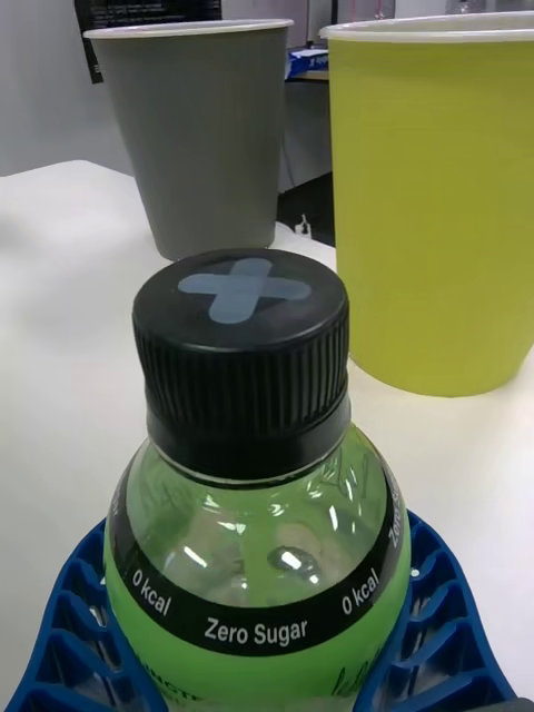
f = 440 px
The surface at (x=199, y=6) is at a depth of 144.7 cm.
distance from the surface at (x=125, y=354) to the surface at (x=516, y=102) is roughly 33.9 cm
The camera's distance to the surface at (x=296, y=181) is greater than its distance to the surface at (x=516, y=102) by 275.7 cm.
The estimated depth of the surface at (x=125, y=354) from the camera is 40.5 cm.
